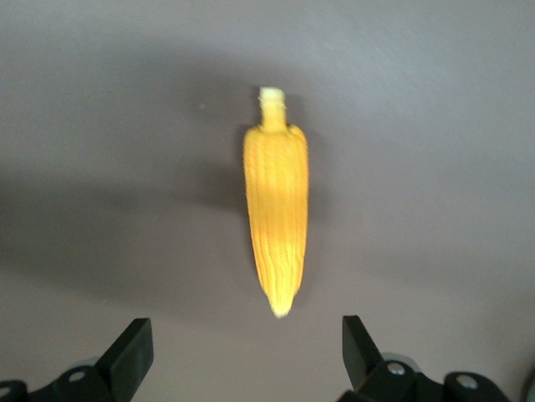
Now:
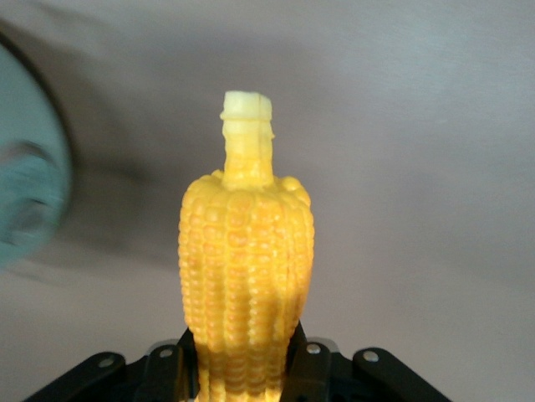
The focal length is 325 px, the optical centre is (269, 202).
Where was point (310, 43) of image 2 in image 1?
[48, 26]
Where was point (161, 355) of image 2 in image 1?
on the gripper
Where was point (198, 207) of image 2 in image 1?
moved
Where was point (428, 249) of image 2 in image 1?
[222, 248]
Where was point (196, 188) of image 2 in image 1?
moved
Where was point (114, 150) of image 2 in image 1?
out of view
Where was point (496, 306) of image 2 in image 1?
[307, 310]
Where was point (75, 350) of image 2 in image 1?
out of view
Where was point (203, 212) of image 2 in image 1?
moved
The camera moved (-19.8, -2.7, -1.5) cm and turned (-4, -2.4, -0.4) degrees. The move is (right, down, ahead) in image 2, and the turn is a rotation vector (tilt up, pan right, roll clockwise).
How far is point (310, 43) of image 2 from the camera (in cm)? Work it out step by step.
Match in image 1: (48, 26)
Lens distortion: small
Corrected for the turn = (48, 26) rotated by (4, 2.4, 0.4) degrees = (60, -1)
Parallax in x = 60 − 310 = -250 px
Pixels from centre = 60 − 269 = -209 px
Depth = (focal length × move right − pixels from centre × move ahead) / parallax = (325 × (-19.8) − (-209) × (-1.5)) / (-250) = (-6435 − 313.5) / (-250) = -6748.5 / (-250) = 27.0 cm
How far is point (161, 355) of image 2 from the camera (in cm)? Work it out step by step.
Match in image 1: it moves with the camera, so can't triangulate
Estimated depth ≈ 11.3 cm
